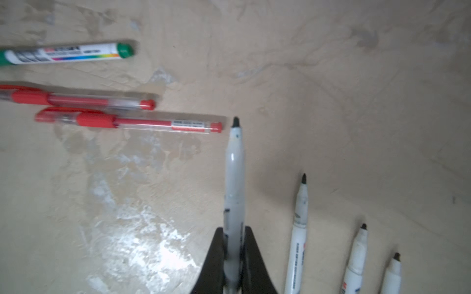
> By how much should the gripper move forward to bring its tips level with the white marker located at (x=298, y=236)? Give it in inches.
0.7 in along the approach axis.
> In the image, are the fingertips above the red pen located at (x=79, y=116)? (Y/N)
N.
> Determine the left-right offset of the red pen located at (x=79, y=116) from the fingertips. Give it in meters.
My estimate is 0.118 m to the left.
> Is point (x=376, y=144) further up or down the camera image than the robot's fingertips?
Point (x=376, y=144) is further up in the camera image.
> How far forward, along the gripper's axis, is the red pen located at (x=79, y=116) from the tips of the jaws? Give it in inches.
It's 2.6 in.
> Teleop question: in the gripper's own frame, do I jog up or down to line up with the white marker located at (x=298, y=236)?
Move the gripper down.
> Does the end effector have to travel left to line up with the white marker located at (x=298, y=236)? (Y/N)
N
